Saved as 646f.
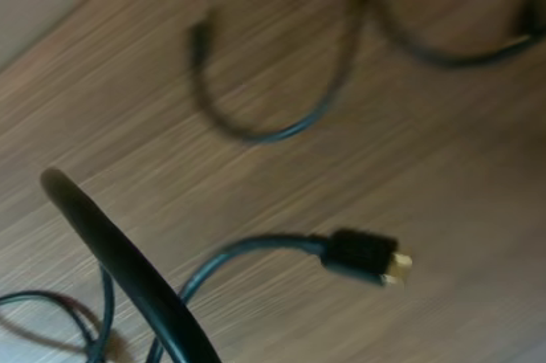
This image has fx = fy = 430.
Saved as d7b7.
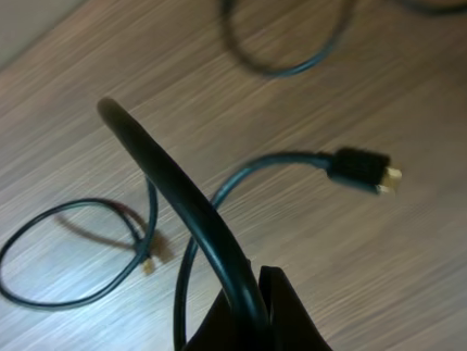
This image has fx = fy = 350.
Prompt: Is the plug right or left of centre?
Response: right

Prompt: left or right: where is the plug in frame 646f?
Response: right

